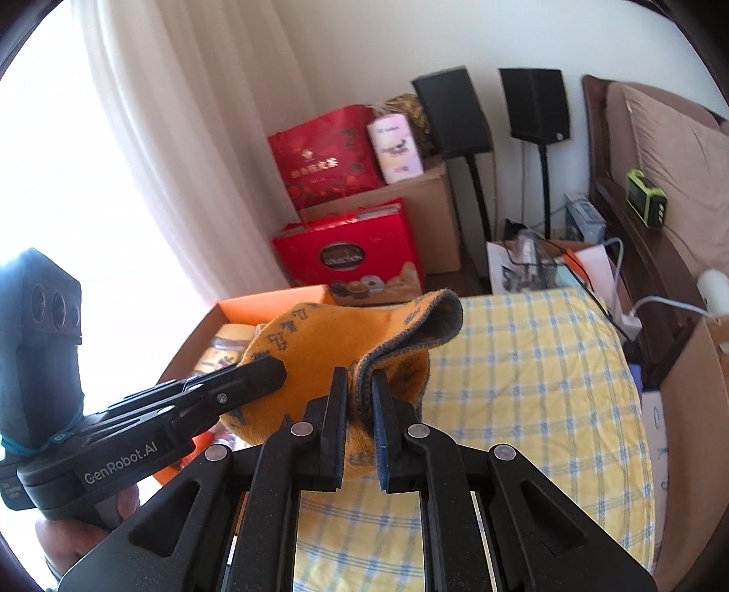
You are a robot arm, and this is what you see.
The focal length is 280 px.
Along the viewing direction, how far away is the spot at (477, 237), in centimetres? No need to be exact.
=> 87 centimetres
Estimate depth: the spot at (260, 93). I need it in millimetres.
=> 525 millimetres
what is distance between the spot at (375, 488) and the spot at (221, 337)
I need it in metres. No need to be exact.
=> 0.31 metres
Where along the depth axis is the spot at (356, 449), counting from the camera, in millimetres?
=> 115 millimetres
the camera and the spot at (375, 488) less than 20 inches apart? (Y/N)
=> Y
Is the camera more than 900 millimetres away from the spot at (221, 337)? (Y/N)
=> N
